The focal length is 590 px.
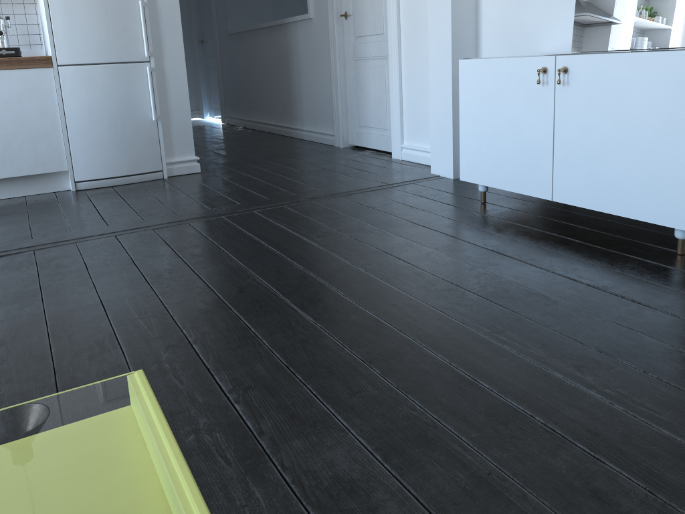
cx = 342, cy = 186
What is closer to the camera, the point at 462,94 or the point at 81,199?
the point at 462,94

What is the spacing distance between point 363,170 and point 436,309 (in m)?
2.36

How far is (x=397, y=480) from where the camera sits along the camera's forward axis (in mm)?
1090

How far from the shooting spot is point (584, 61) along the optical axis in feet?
7.52

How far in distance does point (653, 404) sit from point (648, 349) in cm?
26

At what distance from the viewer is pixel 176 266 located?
2.31 m

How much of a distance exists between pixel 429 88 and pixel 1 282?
2577 mm

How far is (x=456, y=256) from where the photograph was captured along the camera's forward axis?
2264 mm

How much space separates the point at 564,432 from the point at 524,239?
4.24 ft

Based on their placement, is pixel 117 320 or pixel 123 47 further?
pixel 123 47

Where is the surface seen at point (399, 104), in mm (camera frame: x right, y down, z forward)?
(423, -606, 4352)

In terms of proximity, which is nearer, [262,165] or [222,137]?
[262,165]

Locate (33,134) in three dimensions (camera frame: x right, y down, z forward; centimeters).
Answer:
(-196, -33, 374)

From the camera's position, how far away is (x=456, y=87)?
3.56 metres

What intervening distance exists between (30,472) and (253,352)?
8178 mm

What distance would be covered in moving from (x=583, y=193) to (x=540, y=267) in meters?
0.47

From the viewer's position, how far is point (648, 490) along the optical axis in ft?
3.36

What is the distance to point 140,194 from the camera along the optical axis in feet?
12.1

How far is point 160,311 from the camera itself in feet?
6.19

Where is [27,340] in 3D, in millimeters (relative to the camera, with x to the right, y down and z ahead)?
(-922, 452, 1726)

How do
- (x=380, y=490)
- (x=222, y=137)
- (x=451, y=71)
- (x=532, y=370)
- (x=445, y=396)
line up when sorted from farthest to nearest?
(x=222, y=137) → (x=451, y=71) → (x=532, y=370) → (x=445, y=396) → (x=380, y=490)

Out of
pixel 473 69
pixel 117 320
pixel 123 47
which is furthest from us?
pixel 123 47

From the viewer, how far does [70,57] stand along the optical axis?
3761 mm
